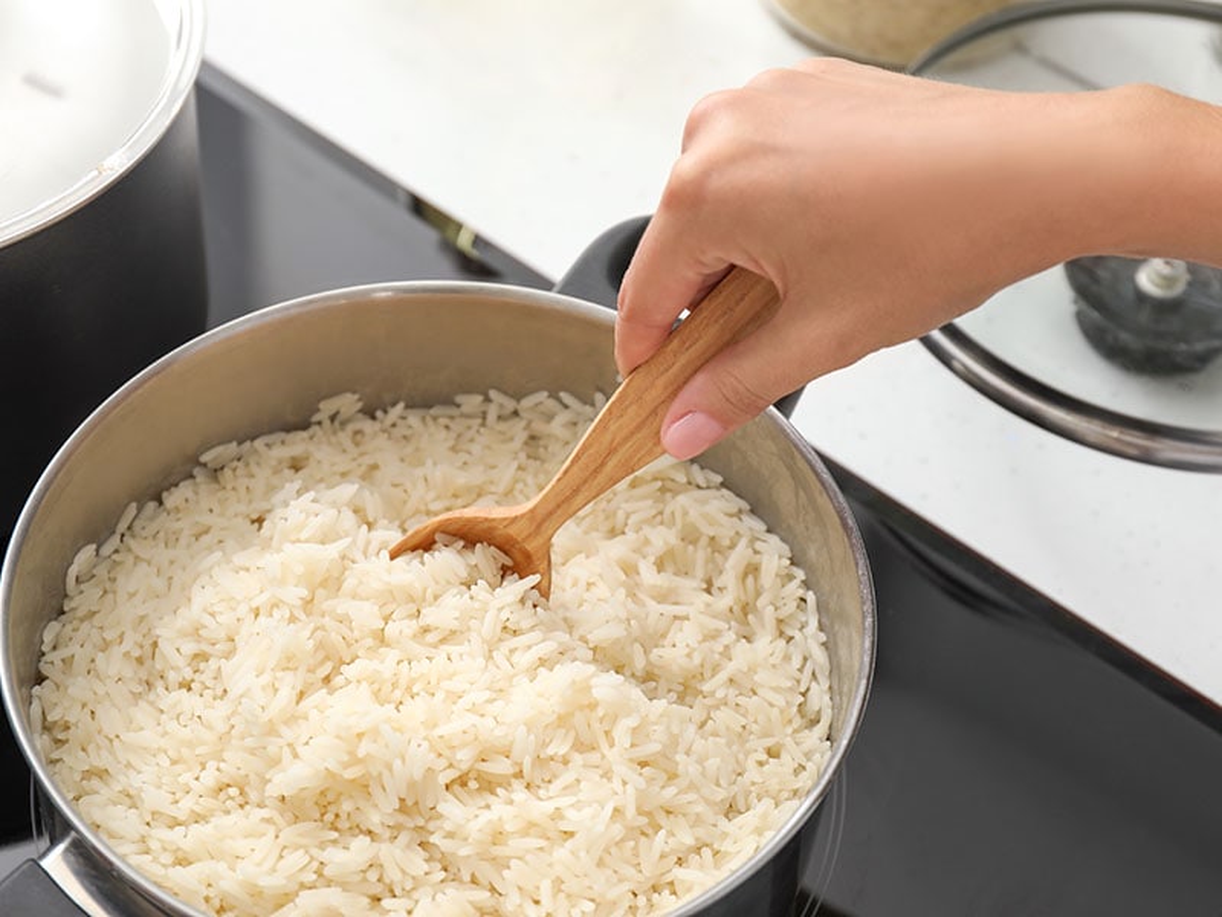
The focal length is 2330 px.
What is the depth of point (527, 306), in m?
0.604
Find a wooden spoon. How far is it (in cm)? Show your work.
Pixel: (611, 433)
Opposite edges: (391, 555), (770, 283)
Apparent size = √((770 − 391)² + (555 − 283)²) = 467 px
Real size ≈ 11.1 cm
Depth = focal length × real size / apparent size = 2330 × 11.1 / 467 = 55.4 cm
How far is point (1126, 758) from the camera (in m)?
0.607
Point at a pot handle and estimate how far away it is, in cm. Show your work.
Pixel: (611, 269)
Opposite edges: (584, 251), (795, 407)
Apparent size = √((795 − 584)² + (407 − 251)²) = 262 px
Real size ≈ 6.9 cm
Depth = focal length × real size / apparent size = 2330 × 6.9 / 262 = 61.4 cm
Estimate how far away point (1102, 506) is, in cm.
68.2
